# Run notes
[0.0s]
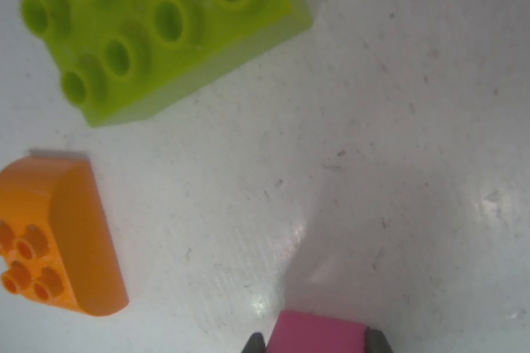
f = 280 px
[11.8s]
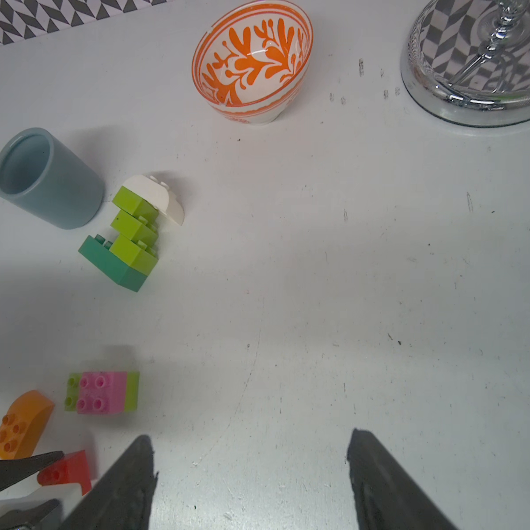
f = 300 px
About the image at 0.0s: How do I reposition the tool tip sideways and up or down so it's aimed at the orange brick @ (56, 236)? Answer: left 8.8 cm, up 3.0 cm
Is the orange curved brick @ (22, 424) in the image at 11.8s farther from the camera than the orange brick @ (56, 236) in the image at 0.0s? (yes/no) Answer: yes
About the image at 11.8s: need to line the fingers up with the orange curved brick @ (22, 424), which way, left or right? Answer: left
